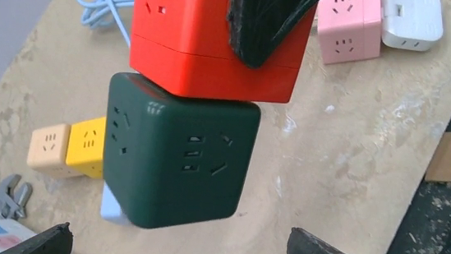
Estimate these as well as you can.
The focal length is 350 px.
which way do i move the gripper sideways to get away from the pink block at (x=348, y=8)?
Left
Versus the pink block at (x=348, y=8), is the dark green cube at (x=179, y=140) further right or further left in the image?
Left
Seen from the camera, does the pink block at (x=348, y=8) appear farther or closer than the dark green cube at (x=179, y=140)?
Farther
